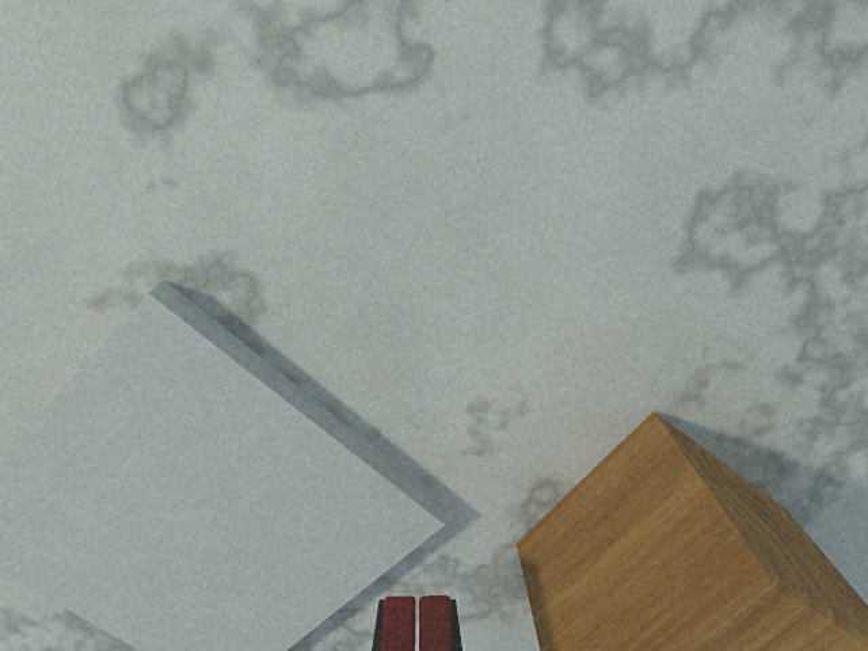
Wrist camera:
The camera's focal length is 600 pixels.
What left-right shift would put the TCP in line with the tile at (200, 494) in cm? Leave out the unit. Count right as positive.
-5.1
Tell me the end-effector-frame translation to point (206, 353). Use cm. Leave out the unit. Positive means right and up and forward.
[-4.4, 5.4, 2.2]
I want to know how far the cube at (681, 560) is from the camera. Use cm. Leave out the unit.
11.3
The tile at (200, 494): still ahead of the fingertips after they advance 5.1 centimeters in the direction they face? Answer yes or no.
No.
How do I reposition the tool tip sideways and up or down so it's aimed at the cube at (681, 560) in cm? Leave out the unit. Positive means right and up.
[5.0, 2.4]
